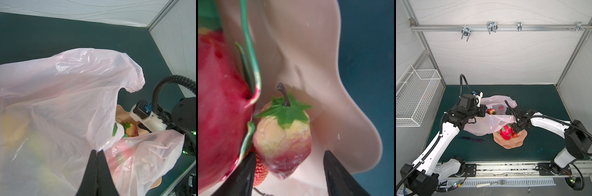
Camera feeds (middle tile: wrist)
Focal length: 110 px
Reaching the pale strawberry at 283,135 means the fingers travel 2mm to the left, 25mm up and 1mm back.
